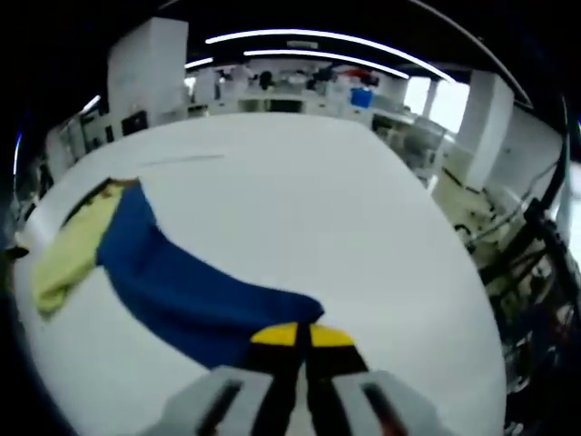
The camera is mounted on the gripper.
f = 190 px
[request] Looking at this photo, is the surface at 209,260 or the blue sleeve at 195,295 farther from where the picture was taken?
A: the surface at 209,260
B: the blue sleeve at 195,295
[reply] A
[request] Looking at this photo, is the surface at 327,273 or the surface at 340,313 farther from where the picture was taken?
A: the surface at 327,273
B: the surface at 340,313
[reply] A
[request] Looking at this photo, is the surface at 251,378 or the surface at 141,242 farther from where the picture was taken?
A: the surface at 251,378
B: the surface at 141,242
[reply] B
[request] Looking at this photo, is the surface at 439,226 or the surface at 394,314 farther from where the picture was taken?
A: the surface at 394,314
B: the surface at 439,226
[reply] B
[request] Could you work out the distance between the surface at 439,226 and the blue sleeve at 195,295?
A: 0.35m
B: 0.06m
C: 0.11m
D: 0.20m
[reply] A
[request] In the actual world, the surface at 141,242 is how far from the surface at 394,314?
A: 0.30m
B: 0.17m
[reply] A
